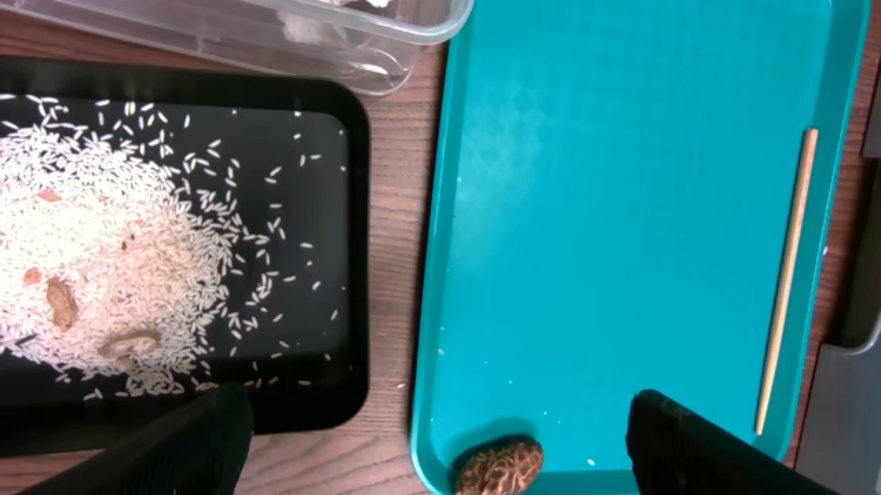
### If this photo were printed on thin paper and viewed from the back against a light, which side would the teal tray at (635, 105) be on, left or right?
left

### Gust hitting the black tray at (52, 421) on its centre-facing side: would it move left or right in the photo?
left

### In an unaltered print of this photo, which half, right or left, should you tell a friend to check for the part of the black tray at (52, 421)?
left

